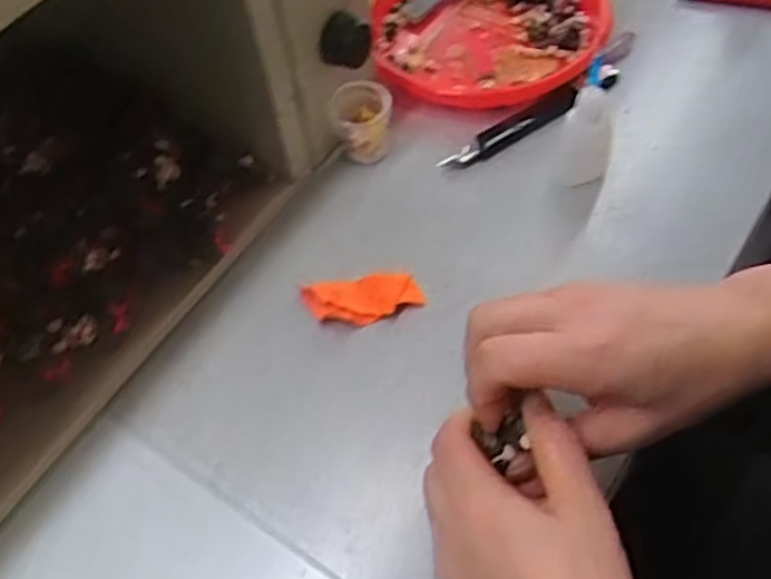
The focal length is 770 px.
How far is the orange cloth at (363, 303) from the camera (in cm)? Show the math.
Endpoints: (308, 309), (423, 291)
Real size ≈ 6.8 cm
Size in pixels = √((423 − 308)² + (309 − 291)²) = 116 px
Distance = focal length × real size ÷ size in pixels = 770 × 6.8 ÷ 116 = 45.1 cm
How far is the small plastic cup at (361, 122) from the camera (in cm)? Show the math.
Endpoints: (360, 80), (360, 163)
Real size ≈ 5.6 cm
Size in pixels = 163 − 80 = 83 px
Distance = focal length × real size ÷ size in pixels = 770 × 5.6 ÷ 83 = 52.0 cm
